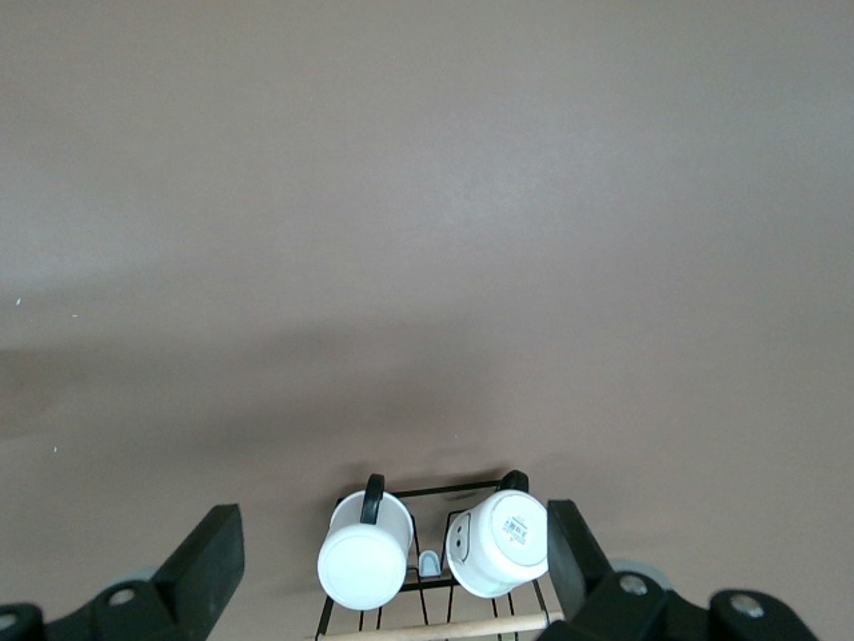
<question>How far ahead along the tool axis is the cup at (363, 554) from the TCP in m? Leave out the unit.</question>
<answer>0.310</answer>
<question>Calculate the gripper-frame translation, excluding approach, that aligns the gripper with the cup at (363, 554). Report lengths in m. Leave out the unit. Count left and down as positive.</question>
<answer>+0.051, +0.201</answer>
